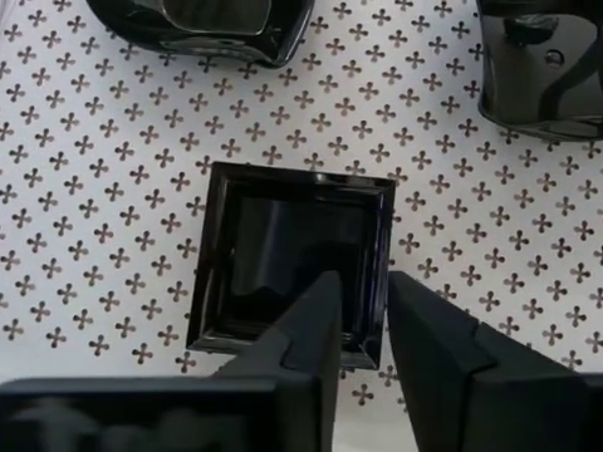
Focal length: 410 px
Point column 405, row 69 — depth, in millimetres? 157 mm
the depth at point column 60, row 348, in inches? 6.0 in
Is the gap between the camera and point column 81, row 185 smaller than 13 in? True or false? True
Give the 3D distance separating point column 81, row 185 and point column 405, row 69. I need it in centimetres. 13.2 cm
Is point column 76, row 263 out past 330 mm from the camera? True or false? False
